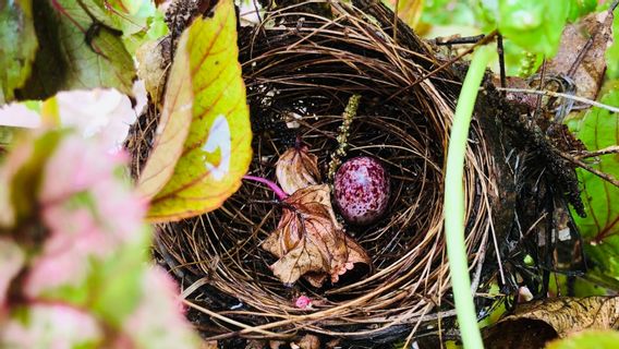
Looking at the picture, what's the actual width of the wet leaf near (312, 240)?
approx. 1.1 inches
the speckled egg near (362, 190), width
approx. 0.7 inches
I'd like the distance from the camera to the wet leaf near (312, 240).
approx. 11.0 inches
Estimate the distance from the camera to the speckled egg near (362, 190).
approx. 11.7 inches
